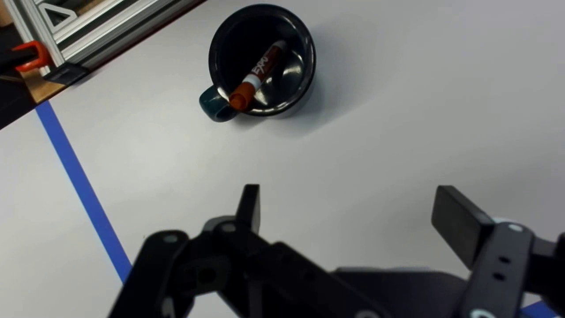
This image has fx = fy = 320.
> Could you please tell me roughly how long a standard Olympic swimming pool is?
About 50 metres
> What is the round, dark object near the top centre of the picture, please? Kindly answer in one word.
Cup
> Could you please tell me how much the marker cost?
I can't tell the marker's price from the photo.
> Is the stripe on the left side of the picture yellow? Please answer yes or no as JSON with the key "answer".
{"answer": "no"}
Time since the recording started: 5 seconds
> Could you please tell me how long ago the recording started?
The recording started 5 seconds ago.
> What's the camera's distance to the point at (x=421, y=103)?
about 37.5 cm
